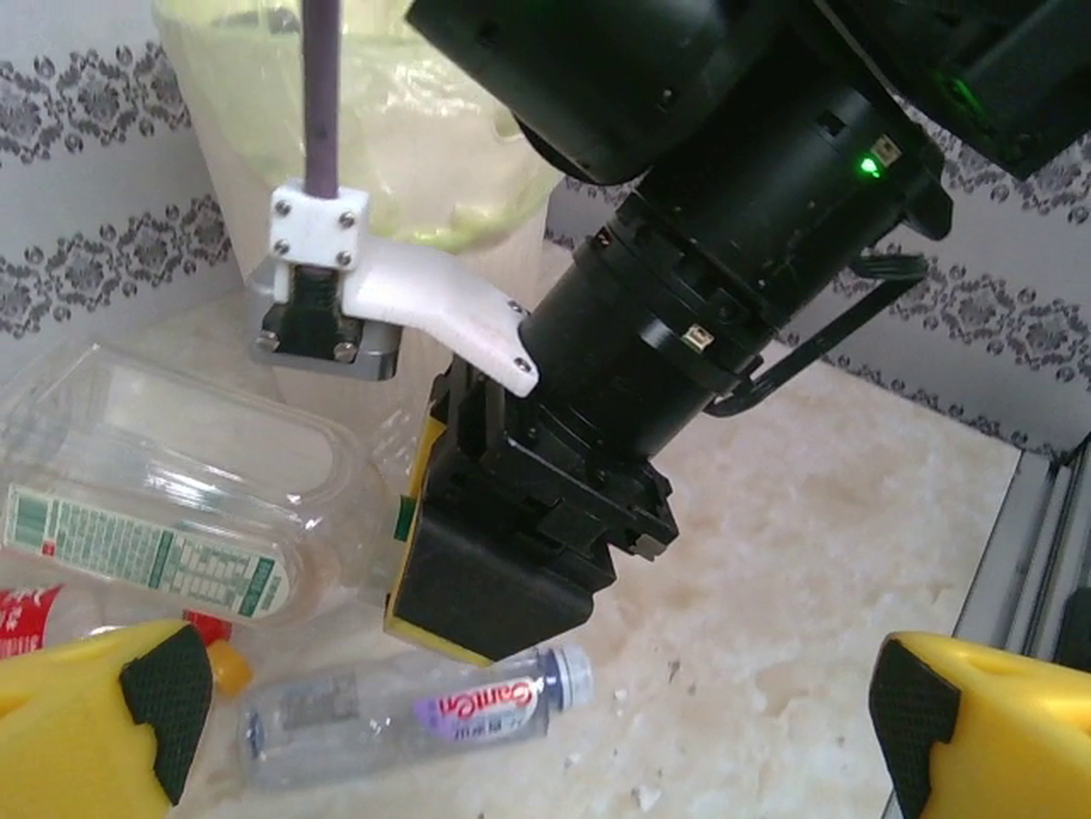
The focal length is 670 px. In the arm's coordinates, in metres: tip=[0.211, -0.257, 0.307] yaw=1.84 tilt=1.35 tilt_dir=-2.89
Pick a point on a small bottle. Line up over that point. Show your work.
Small bottle: pixel (409, 708)
Going straight down, the gripper lands: below the image
Offset right in the image: about -0.049 m
Offset up in the image: about 0.135 m
Image right, in the arm's axes = (cos(yaw), sin(yaw)) = (cos(1.84), sin(1.84)) = (-0.266, 0.964)
Image up, in the arm's axes = (-sin(yaw), cos(yaw)) = (-0.964, -0.266)
Move = offset right * image right + offset up * image up = -0.049 * (-0.266, 0.964) + 0.135 * (-0.964, -0.266) = (-0.117, -0.083) m
Target = tip + move = (0.211, -0.257) + (-0.117, -0.083) = (0.094, -0.340) m
Distance to move = sqrt((-0.117)^2 + (-0.083)^2) = 0.143 m
Lined up before the move (within 0.02 m)? 0.143 >= 0.02, so no
